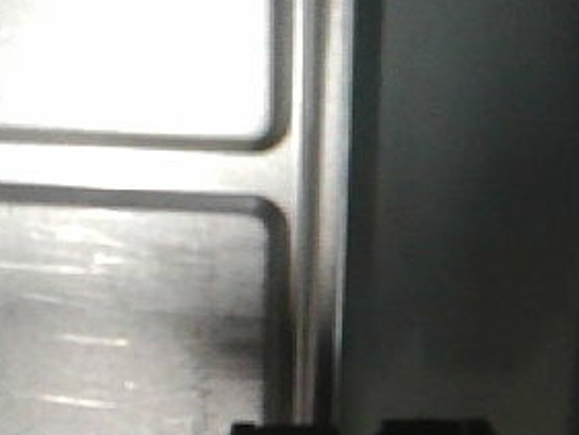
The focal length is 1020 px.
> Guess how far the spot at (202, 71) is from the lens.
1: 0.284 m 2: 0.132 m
2
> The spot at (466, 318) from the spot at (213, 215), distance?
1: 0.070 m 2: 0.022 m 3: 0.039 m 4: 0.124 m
3
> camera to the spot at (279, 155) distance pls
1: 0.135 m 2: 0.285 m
1
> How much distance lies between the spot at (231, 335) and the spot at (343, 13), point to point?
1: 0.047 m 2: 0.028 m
1
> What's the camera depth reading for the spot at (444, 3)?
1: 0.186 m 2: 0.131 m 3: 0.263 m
2
